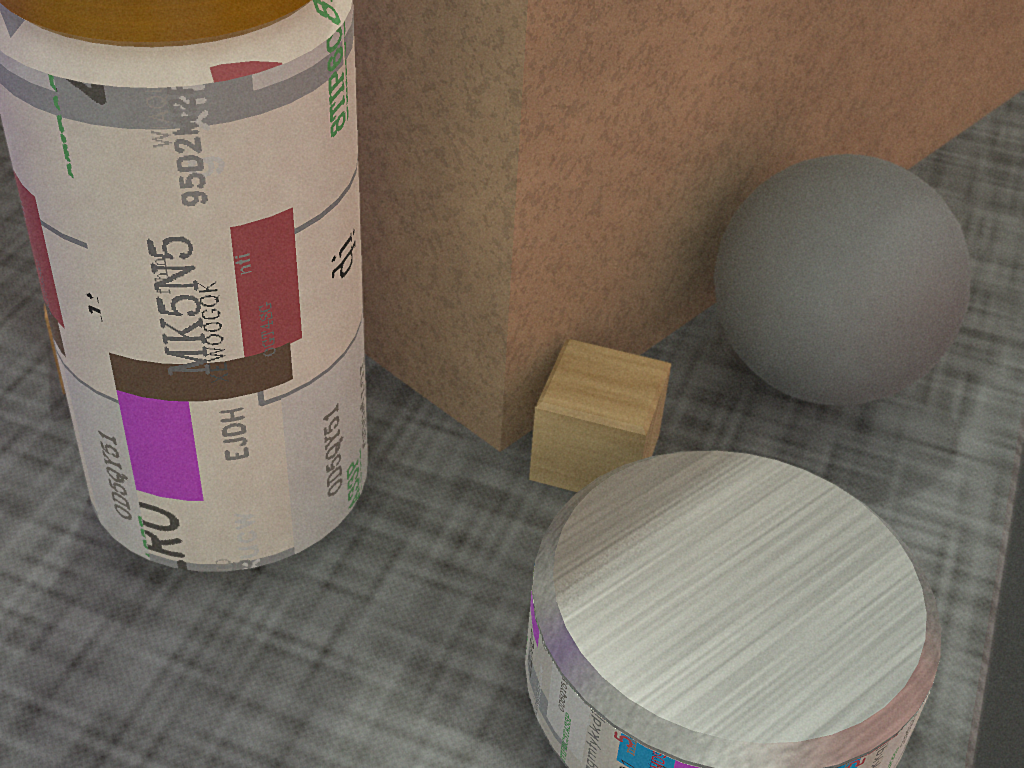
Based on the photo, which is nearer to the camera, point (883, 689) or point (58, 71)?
point (58, 71)

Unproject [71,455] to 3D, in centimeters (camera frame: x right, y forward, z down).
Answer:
(-11.3, 34.4, 1.8)

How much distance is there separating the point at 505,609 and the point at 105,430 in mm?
99

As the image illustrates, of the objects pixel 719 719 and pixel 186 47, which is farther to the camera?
pixel 719 719

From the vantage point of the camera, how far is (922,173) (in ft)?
1.521

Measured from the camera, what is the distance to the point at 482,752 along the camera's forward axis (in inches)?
11.25

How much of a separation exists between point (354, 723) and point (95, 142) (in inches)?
5.25

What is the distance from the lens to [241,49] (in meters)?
0.231

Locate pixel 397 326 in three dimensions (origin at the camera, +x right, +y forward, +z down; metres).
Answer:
(-0.031, 0.360, -0.015)

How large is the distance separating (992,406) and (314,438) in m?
0.195

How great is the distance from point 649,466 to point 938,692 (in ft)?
0.272

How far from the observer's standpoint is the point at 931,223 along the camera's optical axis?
13.13 inches

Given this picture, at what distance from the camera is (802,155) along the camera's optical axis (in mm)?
397

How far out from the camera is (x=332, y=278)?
276mm

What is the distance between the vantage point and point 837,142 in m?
0.411

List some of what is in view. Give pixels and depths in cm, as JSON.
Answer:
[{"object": "ball", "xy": [842, 279], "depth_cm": 32.7}, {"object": "can", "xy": [727, 621], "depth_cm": 27.1}]

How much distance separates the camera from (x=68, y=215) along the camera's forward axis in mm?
249

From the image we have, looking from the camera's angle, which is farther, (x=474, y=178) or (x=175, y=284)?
(x=474, y=178)
